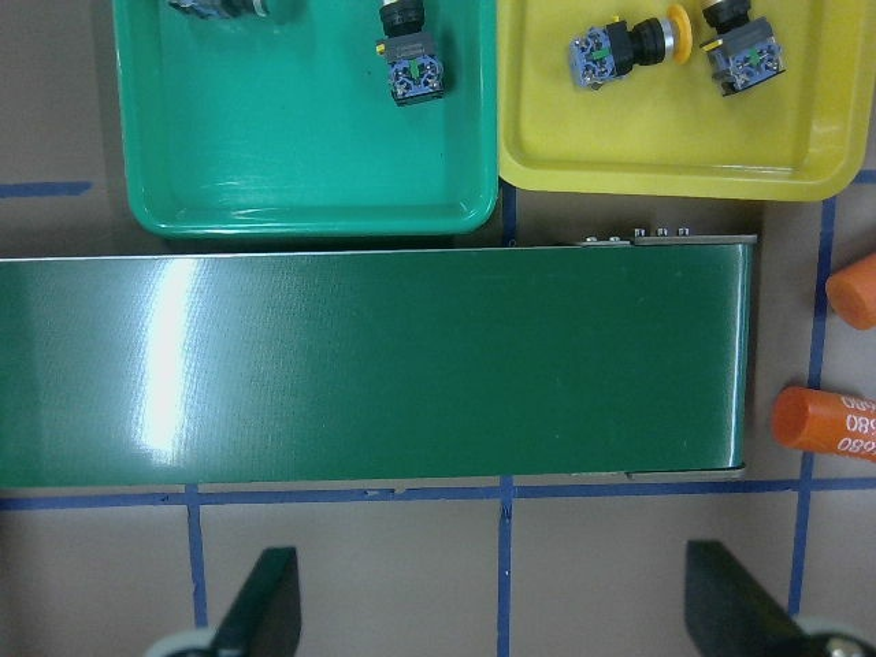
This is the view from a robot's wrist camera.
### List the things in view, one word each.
Trays, switches, conveyor, cylinders, tape, gripper

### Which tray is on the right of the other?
The yellow tray is to the right of the green tray.

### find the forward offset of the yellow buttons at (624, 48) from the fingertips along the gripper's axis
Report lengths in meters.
0.285

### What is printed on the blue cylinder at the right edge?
The cylinder with printing at the right edge is orange, not blue, and it has repeated numbers on it.

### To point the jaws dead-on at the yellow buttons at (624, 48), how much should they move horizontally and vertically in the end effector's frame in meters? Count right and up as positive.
[0.108, 0.212]

